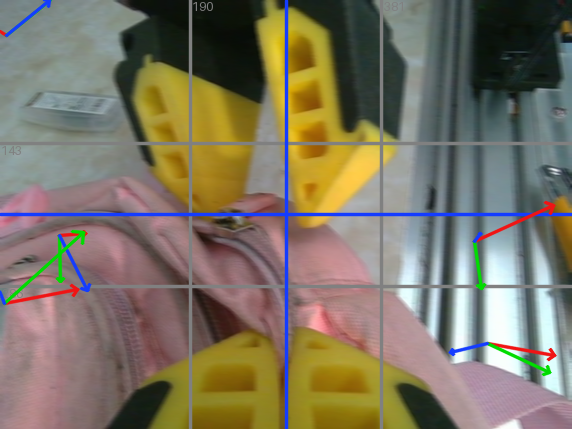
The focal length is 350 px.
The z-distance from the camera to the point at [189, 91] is 126 millimetres.
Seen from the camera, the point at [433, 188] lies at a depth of 284 millimetres.
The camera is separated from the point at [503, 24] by 335 millimetres.
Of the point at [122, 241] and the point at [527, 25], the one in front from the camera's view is the point at [122, 241].
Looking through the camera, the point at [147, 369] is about 103 millimetres away.
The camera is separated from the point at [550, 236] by 239 millimetres.
